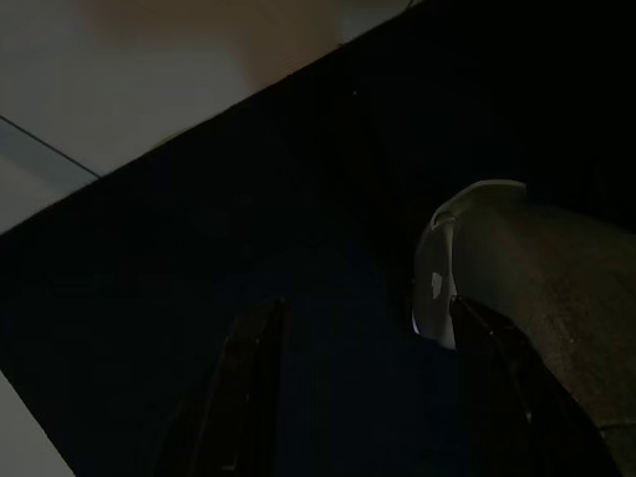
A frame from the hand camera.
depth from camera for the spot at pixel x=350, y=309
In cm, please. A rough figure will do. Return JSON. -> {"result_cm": 38}
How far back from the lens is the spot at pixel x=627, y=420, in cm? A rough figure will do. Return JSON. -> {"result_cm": 10}
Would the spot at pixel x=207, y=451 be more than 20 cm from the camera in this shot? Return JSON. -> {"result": false}
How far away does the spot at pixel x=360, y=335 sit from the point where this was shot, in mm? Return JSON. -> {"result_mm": 383}
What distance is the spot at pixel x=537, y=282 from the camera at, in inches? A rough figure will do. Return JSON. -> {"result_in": 5}
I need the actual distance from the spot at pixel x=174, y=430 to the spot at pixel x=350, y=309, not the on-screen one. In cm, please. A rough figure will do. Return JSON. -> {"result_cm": 31}
